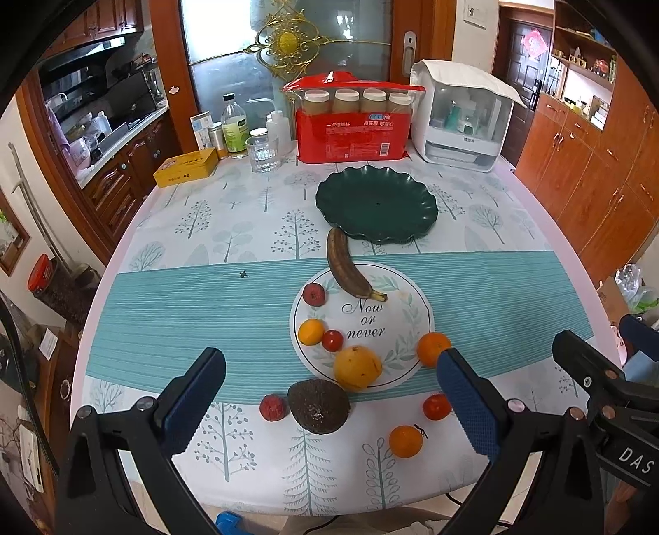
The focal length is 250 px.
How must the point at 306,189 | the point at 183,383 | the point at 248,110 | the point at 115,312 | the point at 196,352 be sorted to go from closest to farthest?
the point at 183,383, the point at 196,352, the point at 115,312, the point at 306,189, the point at 248,110

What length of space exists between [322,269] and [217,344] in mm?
197

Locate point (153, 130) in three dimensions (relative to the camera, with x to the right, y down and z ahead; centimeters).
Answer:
(-135.2, -114.6, 135.5)

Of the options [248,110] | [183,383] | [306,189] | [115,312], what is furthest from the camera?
[248,110]

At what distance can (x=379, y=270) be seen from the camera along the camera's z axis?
1.304 feet

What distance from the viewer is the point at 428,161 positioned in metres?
0.611

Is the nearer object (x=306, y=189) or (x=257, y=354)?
(x=257, y=354)

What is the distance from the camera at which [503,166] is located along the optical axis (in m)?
0.649

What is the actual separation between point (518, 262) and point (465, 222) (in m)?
0.141

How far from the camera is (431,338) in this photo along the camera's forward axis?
0.957 feet

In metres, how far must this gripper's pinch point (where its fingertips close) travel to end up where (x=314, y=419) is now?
0.139

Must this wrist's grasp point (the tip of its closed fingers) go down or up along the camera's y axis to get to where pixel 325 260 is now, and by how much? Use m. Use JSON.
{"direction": "up", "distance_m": 0.065}

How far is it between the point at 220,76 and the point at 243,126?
21.2 centimetres

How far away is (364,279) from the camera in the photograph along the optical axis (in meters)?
0.360

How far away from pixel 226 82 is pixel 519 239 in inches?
35.22

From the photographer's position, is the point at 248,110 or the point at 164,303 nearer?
the point at 164,303

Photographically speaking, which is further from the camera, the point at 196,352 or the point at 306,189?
the point at 306,189

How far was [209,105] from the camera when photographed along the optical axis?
59.3 centimetres

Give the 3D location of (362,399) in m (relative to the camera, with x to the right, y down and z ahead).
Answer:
(0.042, 0.147, 0.282)

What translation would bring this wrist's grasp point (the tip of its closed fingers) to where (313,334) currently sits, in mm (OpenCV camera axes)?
(-18, 34, 179)

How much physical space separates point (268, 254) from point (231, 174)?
0.330 meters

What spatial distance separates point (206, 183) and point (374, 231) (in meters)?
0.454

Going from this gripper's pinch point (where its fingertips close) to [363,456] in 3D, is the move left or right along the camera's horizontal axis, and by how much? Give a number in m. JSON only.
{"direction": "right", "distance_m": 0.041}

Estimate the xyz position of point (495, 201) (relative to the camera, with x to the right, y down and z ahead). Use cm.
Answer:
(42.5, -19.6, 51.9)

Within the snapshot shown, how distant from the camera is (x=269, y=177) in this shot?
571mm

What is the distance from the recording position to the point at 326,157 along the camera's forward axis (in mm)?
585

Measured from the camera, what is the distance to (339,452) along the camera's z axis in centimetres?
24.3
